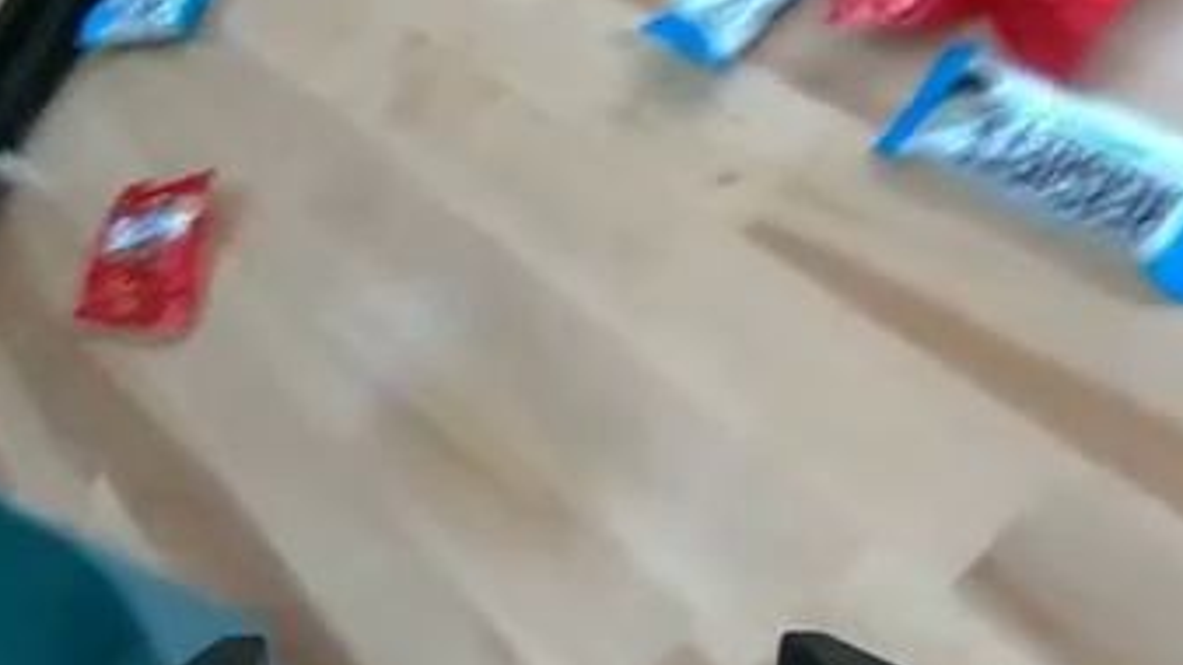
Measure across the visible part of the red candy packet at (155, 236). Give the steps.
Actual size ≈ 7.3 cm
Edge pixels: (132, 331), (170, 178)
Apparent size = √((170 - 132)² + (331 - 178)²) = 158 px
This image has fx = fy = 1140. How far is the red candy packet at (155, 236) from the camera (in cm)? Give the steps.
Depth = focal length · actual size / apparent size = 1140 · 7.3 / 158 = 52.7 cm
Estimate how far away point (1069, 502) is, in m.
0.26
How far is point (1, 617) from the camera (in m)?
0.39
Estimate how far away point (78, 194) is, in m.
0.56
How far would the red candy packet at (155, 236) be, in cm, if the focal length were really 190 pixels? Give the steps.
Depth = focal length · actual size / apparent size = 190 · 7.3 / 158 = 8.8 cm
